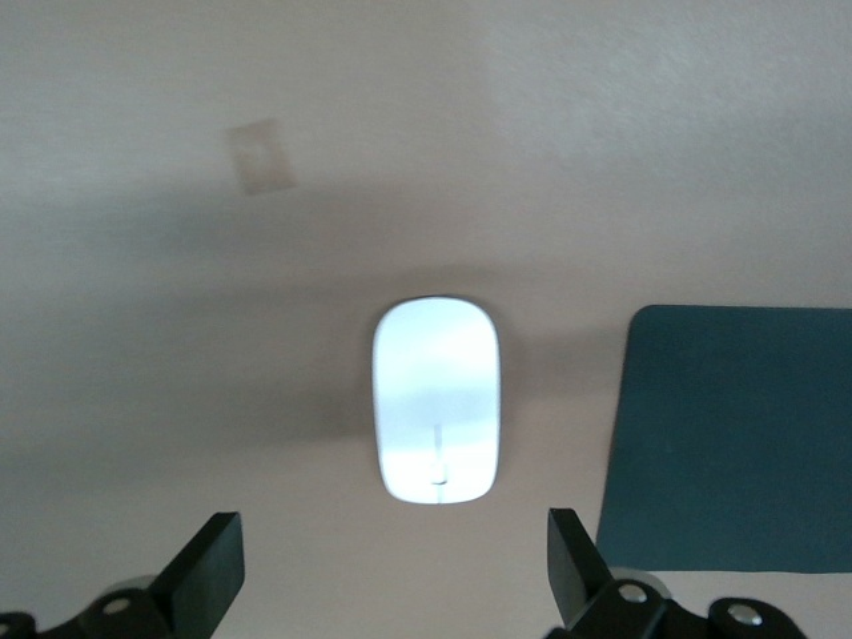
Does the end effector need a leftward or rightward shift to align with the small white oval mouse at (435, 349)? Right
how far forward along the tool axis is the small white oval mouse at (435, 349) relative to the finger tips 9 centimetres
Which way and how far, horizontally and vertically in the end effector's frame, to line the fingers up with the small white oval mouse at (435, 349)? 1 centimetre right; 4 centimetres up
